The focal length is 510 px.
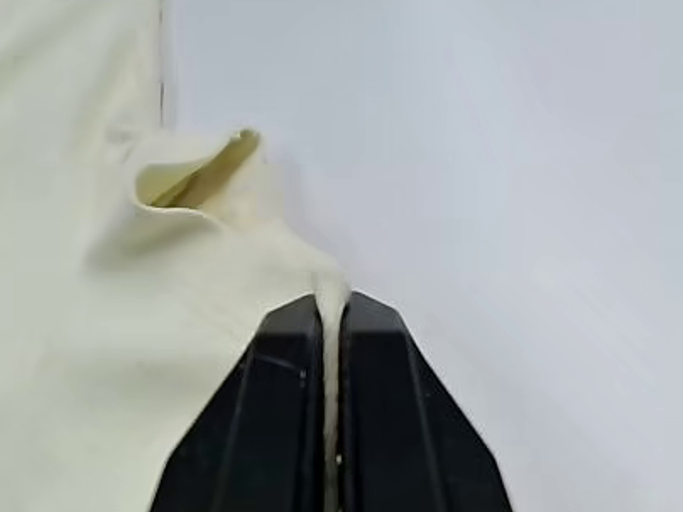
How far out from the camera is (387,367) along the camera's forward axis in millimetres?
72

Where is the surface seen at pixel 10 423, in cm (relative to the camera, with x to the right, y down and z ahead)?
(-8.6, 4.4, 13.2)

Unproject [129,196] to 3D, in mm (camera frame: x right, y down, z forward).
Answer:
(-62, -17, 149)

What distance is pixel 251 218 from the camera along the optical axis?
0.470ft

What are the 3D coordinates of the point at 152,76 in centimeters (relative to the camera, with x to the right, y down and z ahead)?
(-7.7, -7.3, 21.1)

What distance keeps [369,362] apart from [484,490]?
0.87 inches

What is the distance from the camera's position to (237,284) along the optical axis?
5.03 inches

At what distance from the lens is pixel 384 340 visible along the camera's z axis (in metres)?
0.078

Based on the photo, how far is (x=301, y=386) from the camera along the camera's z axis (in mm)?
68

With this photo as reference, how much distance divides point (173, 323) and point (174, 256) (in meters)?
0.021

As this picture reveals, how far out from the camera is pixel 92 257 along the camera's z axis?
152mm

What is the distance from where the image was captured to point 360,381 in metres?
0.069

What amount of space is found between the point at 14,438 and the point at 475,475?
123 millimetres

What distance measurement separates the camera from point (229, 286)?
129 mm

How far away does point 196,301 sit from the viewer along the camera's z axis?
130 millimetres
